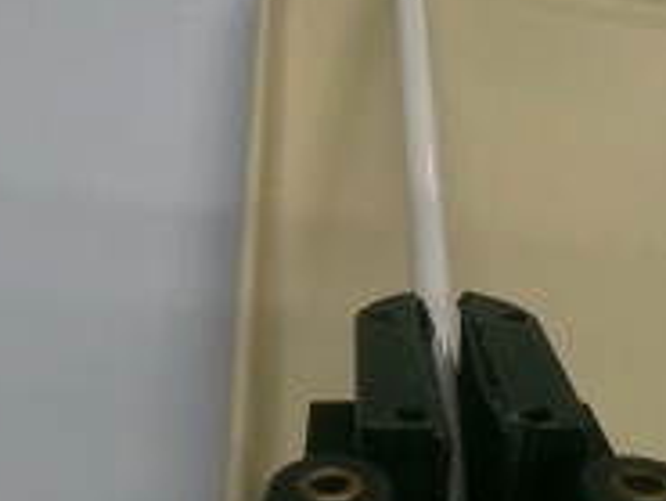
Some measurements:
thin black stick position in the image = Can't see any thin black stick
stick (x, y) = (426, 192)
